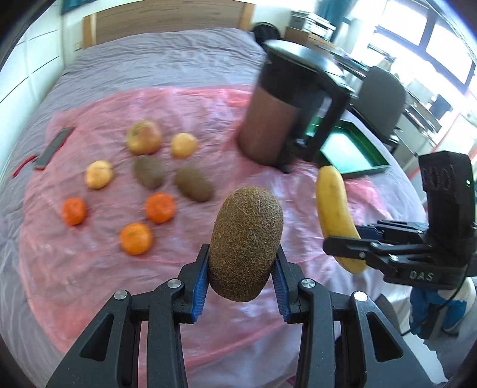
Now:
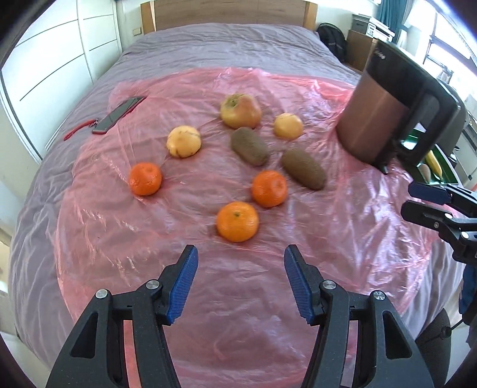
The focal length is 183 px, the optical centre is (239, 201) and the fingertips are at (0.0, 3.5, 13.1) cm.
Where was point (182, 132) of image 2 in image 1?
[96, 167]
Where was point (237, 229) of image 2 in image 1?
[134, 245]
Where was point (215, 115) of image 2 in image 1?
[125, 144]
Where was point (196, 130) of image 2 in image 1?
[107, 163]
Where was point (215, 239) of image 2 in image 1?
[122, 254]
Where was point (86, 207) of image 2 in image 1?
[37, 239]
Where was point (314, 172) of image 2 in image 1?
[199, 187]
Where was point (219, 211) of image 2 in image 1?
[121, 232]
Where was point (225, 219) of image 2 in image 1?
[126, 238]
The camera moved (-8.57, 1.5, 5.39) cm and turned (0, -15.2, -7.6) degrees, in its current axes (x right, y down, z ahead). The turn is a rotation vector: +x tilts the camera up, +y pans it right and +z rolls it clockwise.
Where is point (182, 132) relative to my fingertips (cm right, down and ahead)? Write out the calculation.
Same point in image 1: (96, 167)
Lens distortion: too large to triangulate
Depth by eye ≈ 24.8 cm
Right of the camera ≈ -8.3 cm
Down from the camera ≈ -10.2 cm
Offset = (right, down, depth) - fingertips = (-8.3, -10.2, 24.8) - (0.0, 3.5, 13.1) = (-8.3, -13.7, 11.7) cm
If I closed now, would that point be between the fingertips? no
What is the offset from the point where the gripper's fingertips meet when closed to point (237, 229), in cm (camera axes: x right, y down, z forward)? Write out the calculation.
Same point in image 1: (134, 245)
Lens distortion: too large to triangulate
Depth by eye ≈ 18.9 cm
Right of the camera = (x - centre x) · depth / focal length = (237 - 239) · 18.9 / 183 = -0.2 cm
Down from the camera = (y - centre y) · depth / focal length = (229 - 201) · 18.9 / 183 = 2.9 cm
Offset = (right, down, depth) - fingertips = (-0.2, 2.9, 18.9) - (0.0, 3.5, 13.1) = (-0.2, -0.6, 5.8) cm
If I closed now, would that point be between the fingertips? no
